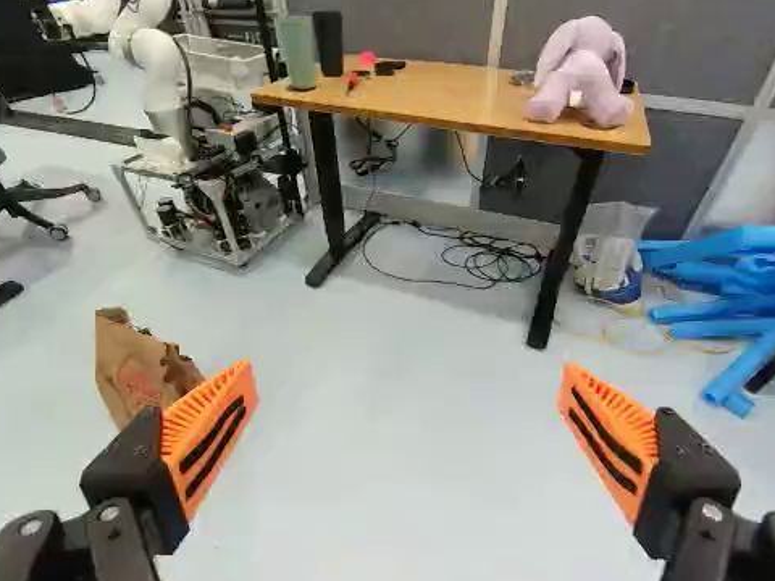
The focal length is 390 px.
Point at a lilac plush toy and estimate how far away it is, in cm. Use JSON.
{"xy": [585, 71], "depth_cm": 87.4}
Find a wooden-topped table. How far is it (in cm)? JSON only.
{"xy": [441, 99], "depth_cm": 106.2}
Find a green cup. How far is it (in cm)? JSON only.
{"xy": [297, 52], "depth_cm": 103.5}
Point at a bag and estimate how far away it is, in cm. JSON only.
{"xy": [131, 362], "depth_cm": 97.0}
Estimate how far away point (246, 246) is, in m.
1.56
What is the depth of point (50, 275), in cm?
157.9
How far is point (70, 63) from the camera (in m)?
3.63
